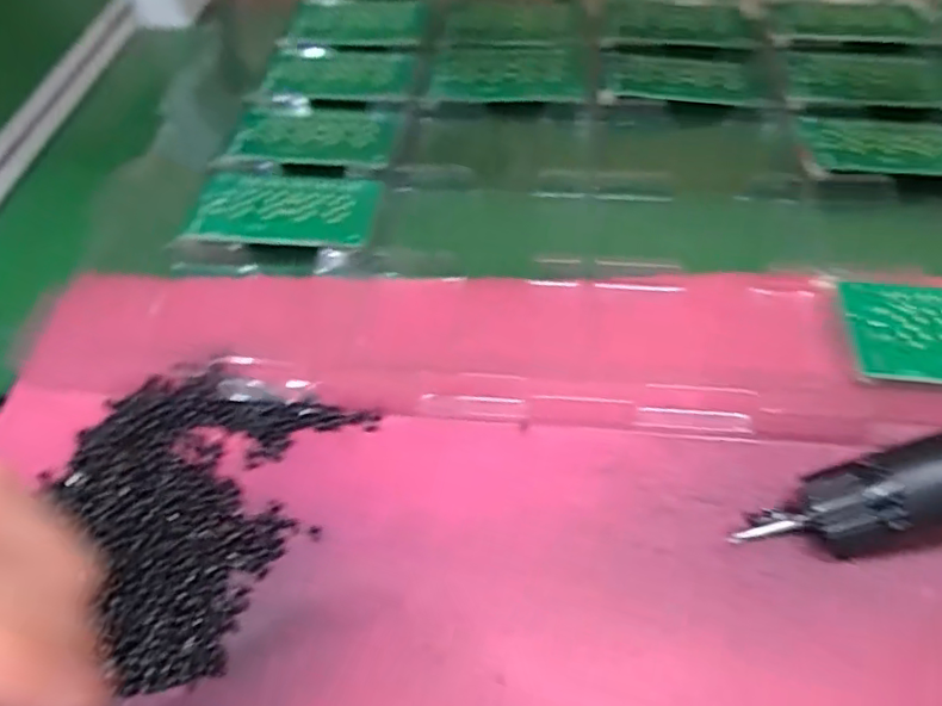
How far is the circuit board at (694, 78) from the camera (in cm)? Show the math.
Edges: (603, 75), (765, 89)
Real size ≈ 10.6 cm
Size in pixels = √((765 − 603)² + (89 − 75)²) = 163 px
Focal length ≈ 700 px
Distance = focal length × real size / size in pixels = 700 × 10.6 / 163 = 45.5 cm
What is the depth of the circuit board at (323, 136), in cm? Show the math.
Edges: (234, 134), (394, 143)
Real size ≈ 10.1 cm
Size in pixels = √((394 − 234)² + (143 − 134)²) = 160 px
Distance = focal length × real size / size in pixels = 700 × 10.1 / 160 = 44.2 cm
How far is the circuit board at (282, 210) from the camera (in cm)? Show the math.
Edges: (196, 205), (374, 215)
Real size ≈ 10.3 cm
Size in pixels = √((374 − 196)² + (215 − 205)²) = 178 px
Distance = focal length × real size / size in pixels = 700 × 10.3 / 178 = 40.5 cm
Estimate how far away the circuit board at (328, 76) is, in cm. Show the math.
Edges: (264, 77), (412, 77)
Real size ≈ 10.2 cm
Size in pixels = 412 − 264 = 148 px
Distance = focal length × real size / size in pixels = 700 × 10.2 / 148 = 48.2 cm
